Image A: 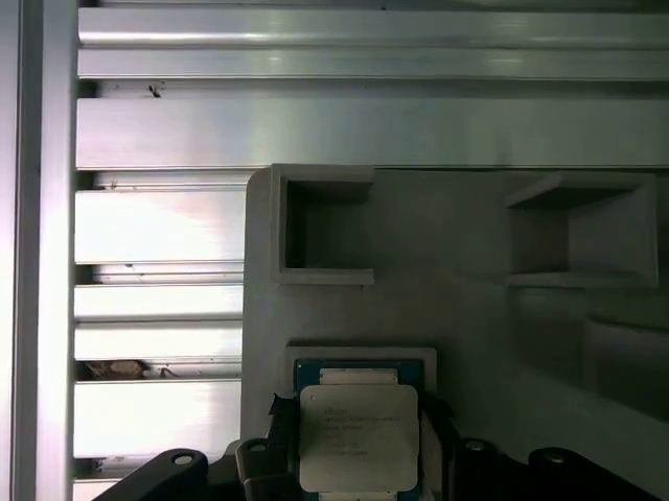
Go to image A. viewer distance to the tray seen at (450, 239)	171 mm
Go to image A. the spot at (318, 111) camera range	178 mm
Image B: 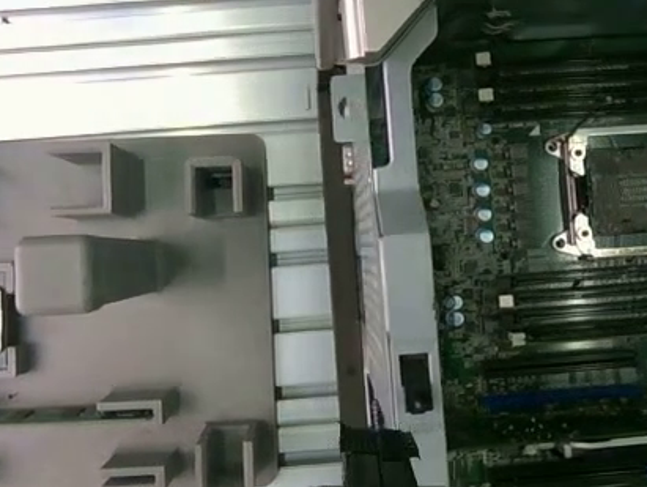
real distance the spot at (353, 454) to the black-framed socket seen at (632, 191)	280 mm
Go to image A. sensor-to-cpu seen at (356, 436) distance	148 mm
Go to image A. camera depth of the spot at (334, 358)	156 mm
